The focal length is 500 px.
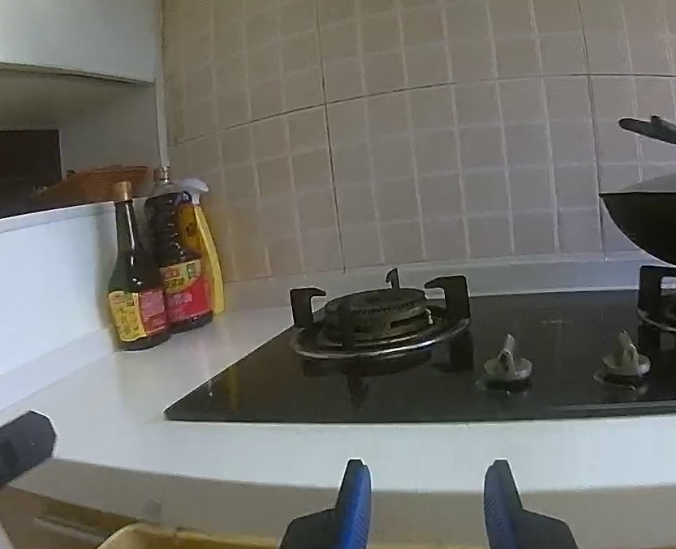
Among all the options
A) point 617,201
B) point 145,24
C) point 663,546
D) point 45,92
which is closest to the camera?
point 663,546

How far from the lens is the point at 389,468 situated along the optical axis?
0.297 metres

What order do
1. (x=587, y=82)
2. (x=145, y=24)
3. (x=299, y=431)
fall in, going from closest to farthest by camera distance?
(x=299, y=431) → (x=587, y=82) → (x=145, y=24)

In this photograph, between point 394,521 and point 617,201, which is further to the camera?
point 617,201

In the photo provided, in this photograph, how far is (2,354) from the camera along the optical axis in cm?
60.0

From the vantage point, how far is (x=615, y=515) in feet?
0.743

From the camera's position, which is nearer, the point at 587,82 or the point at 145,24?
the point at 587,82

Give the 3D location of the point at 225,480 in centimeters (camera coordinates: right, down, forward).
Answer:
(-8.1, 13.6, 31.5)

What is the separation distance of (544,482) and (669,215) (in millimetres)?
314

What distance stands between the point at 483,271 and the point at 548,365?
40.9 centimetres

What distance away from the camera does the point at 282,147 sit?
91.4 cm

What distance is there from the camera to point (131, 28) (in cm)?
88.0

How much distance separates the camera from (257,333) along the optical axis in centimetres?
74.1

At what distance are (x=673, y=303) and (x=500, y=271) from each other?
13.26 inches

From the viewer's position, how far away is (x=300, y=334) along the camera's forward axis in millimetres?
630

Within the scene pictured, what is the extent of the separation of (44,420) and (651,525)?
0.311m

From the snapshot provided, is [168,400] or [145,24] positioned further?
[145,24]

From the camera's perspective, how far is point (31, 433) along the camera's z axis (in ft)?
0.501

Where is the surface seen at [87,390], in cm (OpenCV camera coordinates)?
(-34.0, 13.7, 59.6)

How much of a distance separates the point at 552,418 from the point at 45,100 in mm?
1033

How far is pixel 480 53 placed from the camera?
2.514ft

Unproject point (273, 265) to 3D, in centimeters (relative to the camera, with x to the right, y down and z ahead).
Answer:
(-12.5, -1.9, 96.0)

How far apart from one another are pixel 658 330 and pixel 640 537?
11.82 inches
